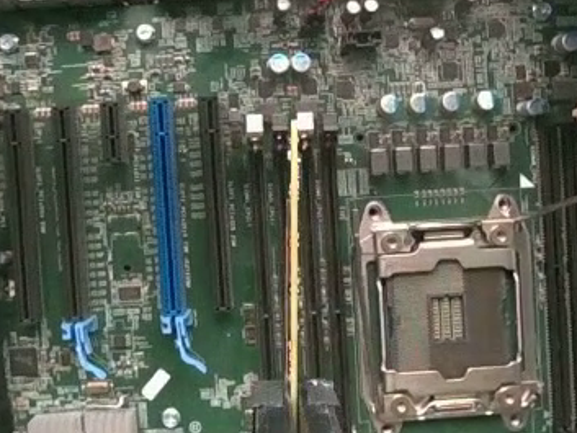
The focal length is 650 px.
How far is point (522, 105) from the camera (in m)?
0.276
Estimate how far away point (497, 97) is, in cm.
27.6
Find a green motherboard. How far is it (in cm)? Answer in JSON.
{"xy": [442, 98], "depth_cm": 26.9}
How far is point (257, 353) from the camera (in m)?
0.277
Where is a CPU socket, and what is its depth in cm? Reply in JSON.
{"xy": [445, 288], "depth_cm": 27.5}
